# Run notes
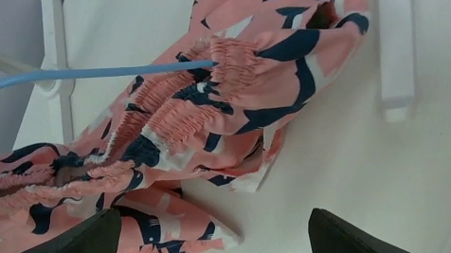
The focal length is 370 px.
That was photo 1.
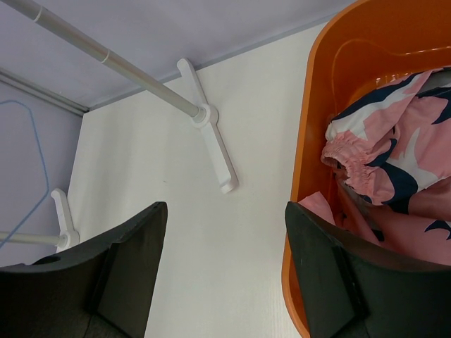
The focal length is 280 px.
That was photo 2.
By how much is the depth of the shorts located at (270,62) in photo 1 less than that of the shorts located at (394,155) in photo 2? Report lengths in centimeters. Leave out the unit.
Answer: 6.9
